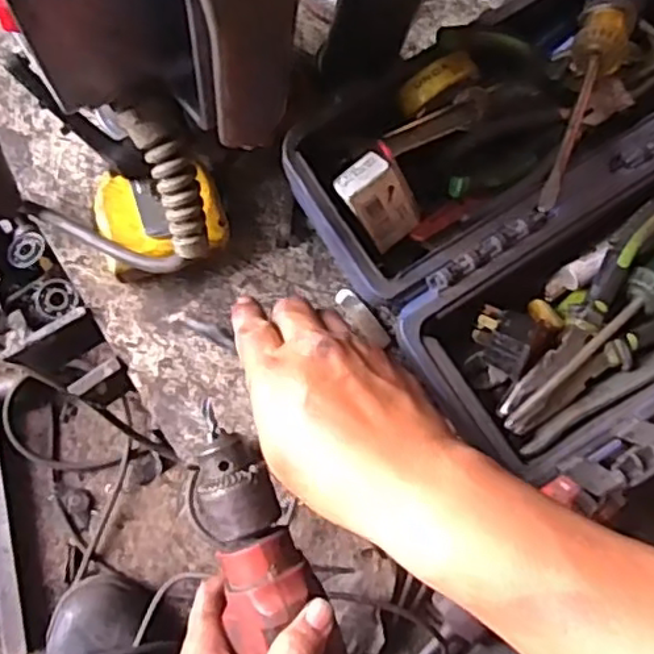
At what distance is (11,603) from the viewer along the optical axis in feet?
2.260

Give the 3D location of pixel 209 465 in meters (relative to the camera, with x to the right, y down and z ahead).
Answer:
(-0.067, 0.079, 0.426)

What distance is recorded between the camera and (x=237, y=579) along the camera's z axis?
419 millimetres

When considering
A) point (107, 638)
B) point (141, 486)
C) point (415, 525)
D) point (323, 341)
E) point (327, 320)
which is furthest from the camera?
point (141, 486)

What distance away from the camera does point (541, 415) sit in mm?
409

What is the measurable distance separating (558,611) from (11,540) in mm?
567

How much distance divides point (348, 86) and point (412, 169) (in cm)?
6.4

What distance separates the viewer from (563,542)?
1.006 feet

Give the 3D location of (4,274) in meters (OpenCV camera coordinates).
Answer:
(-0.204, -0.033, 0.460)

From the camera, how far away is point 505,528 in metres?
0.309

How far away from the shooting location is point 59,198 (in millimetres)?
466

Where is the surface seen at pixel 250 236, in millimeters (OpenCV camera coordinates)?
(-49, -59, 475)

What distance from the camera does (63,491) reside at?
728 mm

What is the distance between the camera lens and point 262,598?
40.7 cm

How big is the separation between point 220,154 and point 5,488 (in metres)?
0.430

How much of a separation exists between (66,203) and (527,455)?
0.318 metres

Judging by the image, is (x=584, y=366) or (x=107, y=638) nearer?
(x=584, y=366)

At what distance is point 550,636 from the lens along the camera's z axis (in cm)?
30.0

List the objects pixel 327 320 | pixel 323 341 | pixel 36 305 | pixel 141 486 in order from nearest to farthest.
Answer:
pixel 323 341
pixel 327 320
pixel 36 305
pixel 141 486

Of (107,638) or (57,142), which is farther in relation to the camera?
(107,638)

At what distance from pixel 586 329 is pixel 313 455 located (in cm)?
17.4

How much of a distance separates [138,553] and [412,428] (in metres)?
0.484

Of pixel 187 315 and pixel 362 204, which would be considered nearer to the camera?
pixel 362 204
